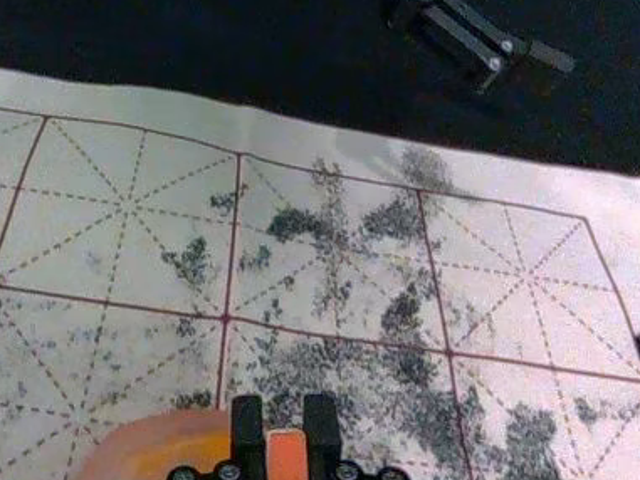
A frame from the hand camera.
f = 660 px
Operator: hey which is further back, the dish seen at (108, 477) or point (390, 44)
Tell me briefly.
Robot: It would be point (390, 44).
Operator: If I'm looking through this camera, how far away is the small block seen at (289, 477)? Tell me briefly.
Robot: Estimated at 154 mm.
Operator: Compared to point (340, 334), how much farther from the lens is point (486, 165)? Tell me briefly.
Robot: Around 101 mm, I think.
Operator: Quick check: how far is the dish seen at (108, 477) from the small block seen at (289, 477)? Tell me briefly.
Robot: 90 mm
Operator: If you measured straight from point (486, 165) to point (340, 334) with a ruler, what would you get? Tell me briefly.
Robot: ~158 mm
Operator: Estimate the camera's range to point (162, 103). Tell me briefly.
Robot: 348 mm, roughly.
